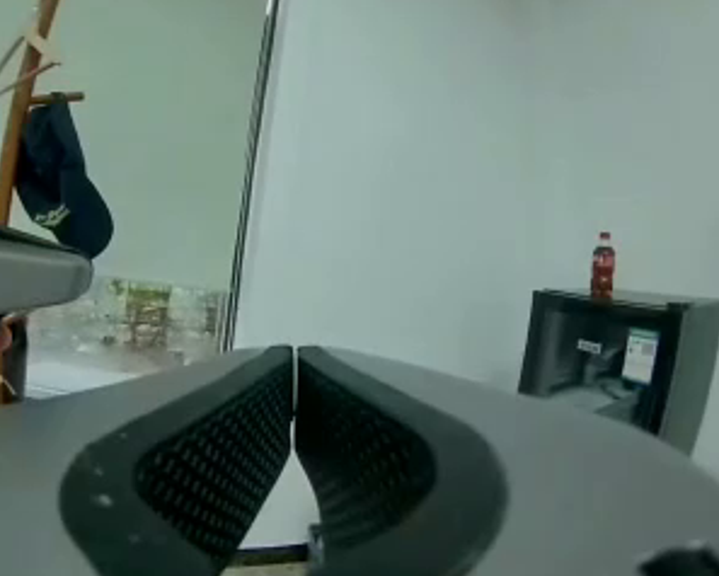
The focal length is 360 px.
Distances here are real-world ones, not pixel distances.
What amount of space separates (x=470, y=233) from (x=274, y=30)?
1.037 m

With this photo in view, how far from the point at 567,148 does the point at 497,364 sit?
854mm

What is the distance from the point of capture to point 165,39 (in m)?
0.957

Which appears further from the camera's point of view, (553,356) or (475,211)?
(475,211)

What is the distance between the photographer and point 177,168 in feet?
3.503

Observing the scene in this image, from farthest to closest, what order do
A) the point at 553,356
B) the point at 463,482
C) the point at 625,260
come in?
the point at 625,260 → the point at 553,356 → the point at 463,482

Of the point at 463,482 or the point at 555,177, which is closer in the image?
the point at 463,482

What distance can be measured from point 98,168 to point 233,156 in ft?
1.530

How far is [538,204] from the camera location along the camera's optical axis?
4.666 feet

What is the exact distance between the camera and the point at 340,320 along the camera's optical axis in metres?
1.146

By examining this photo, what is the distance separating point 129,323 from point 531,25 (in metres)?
1.988

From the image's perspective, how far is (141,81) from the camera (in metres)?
0.955

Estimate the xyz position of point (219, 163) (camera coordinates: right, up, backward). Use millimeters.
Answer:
(-471, 408, -1124)

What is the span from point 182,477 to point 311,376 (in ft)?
0.149

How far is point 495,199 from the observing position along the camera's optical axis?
134.0cm

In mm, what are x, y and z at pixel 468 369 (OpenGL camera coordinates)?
(395, -300, -1390)

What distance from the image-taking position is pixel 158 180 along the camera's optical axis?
1049mm

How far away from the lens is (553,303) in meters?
0.957

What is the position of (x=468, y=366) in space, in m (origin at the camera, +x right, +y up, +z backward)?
(0.395, -0.291, -1.388)

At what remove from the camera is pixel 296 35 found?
944mm

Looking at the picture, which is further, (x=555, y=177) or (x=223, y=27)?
(x=555, y=177)

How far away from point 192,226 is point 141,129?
37.7cm

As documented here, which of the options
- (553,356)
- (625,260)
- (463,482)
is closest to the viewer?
(463,482)
